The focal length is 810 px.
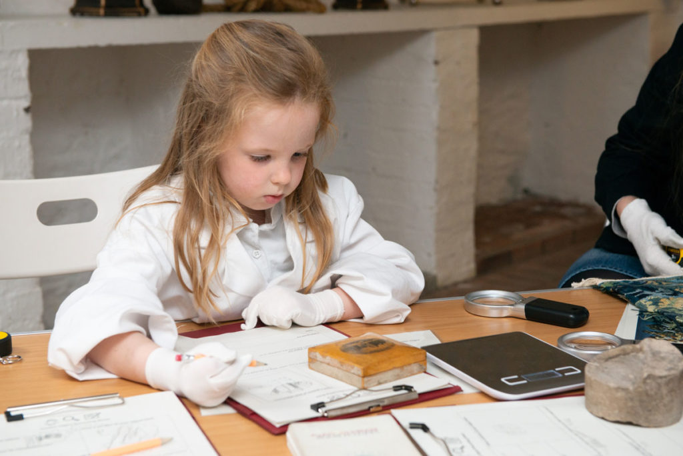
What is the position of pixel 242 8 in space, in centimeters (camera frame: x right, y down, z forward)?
(-35, -77, 285)

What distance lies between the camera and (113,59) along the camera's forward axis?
3219mm

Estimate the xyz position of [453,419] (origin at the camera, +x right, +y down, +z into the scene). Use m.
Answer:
(0.13, 0.21, 0.91)

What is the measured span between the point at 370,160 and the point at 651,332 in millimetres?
2584

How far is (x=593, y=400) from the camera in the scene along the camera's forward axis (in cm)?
91

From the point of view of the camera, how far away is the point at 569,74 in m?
4.66

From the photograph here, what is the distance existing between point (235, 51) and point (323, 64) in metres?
0.16

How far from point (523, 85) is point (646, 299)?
3.70 meters

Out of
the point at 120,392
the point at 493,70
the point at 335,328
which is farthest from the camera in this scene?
the point at 493,70

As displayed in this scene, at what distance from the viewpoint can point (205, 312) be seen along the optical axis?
4.23ft

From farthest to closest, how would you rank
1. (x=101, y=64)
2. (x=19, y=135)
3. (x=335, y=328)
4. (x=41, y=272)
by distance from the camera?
(x=101, y=64) > (x=19, y=135) > (x=41, y=272) > (x=335, y=328)

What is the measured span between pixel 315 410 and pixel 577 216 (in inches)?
152

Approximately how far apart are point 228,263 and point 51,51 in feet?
6.69

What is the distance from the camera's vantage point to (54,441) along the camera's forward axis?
33.9 inches

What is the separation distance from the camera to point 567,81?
15.3 feet

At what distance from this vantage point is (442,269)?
3.69m

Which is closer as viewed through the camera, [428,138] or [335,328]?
[335,328]

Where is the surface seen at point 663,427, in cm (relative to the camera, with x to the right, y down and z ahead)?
(36, 22, 89)

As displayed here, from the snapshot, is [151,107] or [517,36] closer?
[151,107]

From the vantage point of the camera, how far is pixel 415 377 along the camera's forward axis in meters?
1.01

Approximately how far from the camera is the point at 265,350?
3.70 feet

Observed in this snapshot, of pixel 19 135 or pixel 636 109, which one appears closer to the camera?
pixel 636 109

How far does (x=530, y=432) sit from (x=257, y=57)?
0.74m
